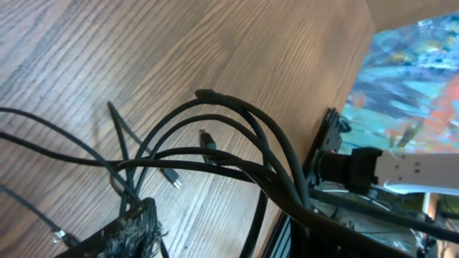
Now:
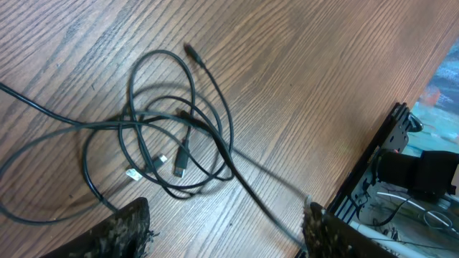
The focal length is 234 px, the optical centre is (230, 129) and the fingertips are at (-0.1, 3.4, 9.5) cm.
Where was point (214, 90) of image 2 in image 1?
[153, 114]
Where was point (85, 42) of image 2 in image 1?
out of view
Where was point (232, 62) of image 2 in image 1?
[169, 85]
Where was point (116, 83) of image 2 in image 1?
[40, 117]
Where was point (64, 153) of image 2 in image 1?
out of view
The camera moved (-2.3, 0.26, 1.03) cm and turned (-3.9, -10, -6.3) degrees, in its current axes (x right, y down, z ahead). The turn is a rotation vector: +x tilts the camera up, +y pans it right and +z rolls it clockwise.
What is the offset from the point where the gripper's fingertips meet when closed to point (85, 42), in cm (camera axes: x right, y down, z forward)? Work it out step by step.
Match in image 1: out of view, so can't triangulate
Depth ≈ 24.2 cm
Right of the camera = (x − centre x) × depth / focal length = (85 − 230) × 24.2 / 234 = -15.0 cm
Down from the camera = (y − centre y) × depth / focal length = (42 − 129) × 24.2 / 234 = -9.0 cm
Offset = (right, down, depth) − fingertips = (-15.0, -9.0, 24.2) − (-0.1, 3.4, 9.5) = (-14.9, -12.4, 14.7) cm
Would closing now pinch that exact spot? no
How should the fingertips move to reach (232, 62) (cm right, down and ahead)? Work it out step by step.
Match in image 1: (169, 85)
Lens distortion: small
Without the rotation = (169, 85) rotated by (3.9, 10, 6.3) degrees = (216, 66)
Disparity in x = 216 − 232 = -16 px
Pixels from centre = 216 − 230 = -14 px
Depth = (focal length × move right − pixels from centre × move ahead) / disparity = (234 × (-2.3) − (-14) × 1.03) / (-16) = (-538.2 − (-14.42)) / (-16) = -523.78 / (-16) = 32.7 cm
Right of the camera = (x − centre x) × depth / focal length = (232 − 230) × 32.7 / 234 = 0.3 cm
Down from the camera = (y − centre y) × depth / focal length = (62 − 129) × 32.7 / 234 = -9.4 cm
Offset = (right, down, depth) − fingertips = (0.3, -9.4, 32.7) − (-0.1, 3.4, 9.5) = (0.4, -12.8, 23.2) cm
Would closing now pinch that exact spot? no
